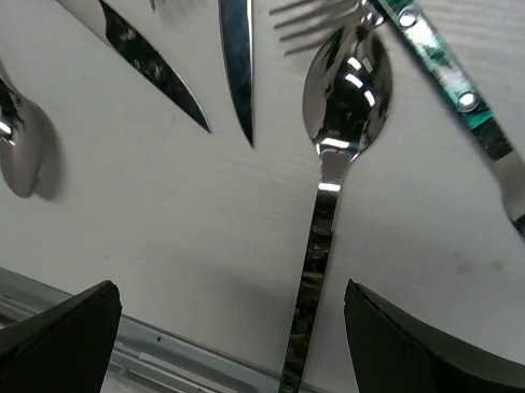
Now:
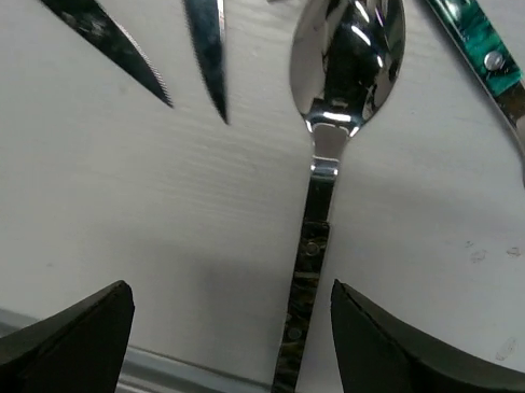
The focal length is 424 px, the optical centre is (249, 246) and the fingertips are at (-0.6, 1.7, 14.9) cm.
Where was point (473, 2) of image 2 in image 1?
[450, 54]
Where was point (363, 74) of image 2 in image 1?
[353, 111]
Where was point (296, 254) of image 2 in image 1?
[304, 257]
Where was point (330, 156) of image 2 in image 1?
[334, 176]
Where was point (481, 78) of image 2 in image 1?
[459, 114]
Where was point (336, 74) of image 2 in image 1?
[337, 110]
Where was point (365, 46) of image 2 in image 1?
[358, 88]
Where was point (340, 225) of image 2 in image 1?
[343, 236]
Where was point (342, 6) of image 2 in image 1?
[340, 57]
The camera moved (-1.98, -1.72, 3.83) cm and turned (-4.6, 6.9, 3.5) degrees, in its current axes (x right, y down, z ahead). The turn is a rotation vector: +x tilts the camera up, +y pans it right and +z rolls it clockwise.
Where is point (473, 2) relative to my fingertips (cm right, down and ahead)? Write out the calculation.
Same point in image 1: (450, 54)
Lens distortion: small
Corrected for the turn = (450, 54) rotated by (4.6, -6.9, -3.5) degrees = (385, 11)
Parallax in x = 385 - 473 = -88 px
Pixels from centre = 385 - 249 = 136 px
Depth = (focal length * move right - pixels from centre * move ahead) / parallax = (424 * (-1.98) - 136 * 3.83) / (-88) = (-839.52 - 520.88) / (-88) = -1360.4 / (-88) = 15.5 cm
Right of the camera: about 8.3 cm
Down from the camera: about -9.1 cm
From the fingertips = (right, down, depth) - fingertips = (8.3, -9.1, 15.5) - (-0.6, 1.7, 14.9) = (8.9, -10.8, 0.6) cm
Between the fingers? no
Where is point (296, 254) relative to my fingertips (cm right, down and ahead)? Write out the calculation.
Same point in image 1: (304, 257)
Lens distortion: small
Corrected for the turn = (304, 257) rotated by (4.6, -6.9, -3.5) degrees = (252, 221)
Parallax in x = 252 - 296 = -44 px
Pixels from centre = 252 - 249 = 3 px
Depth = (focal length * move right - pixels from centre * move ahead) / parallax = (424 * (-1.98) - 3 * 3.83) / (-44) = (-839.52 - 11.49) / (-44) = -851.01 / (-44) = 19.3 cm
Right of the camera = (x - centre x) * depth / focal length = (296 - 249) * 19.3 / 424 = 2.1 cm
Down from the camera = (y - centre y) * depth / focal length = (254 - 246) * 19.3 / 424 = 0.4 cm
From the fingertips = (right, down, depth) - fingertips = (2.1, 0.4, 19.3) - (-0.6, 1.7, 14.9) = (2.7, -1.3, 4.4) cm
Between the fingers? no
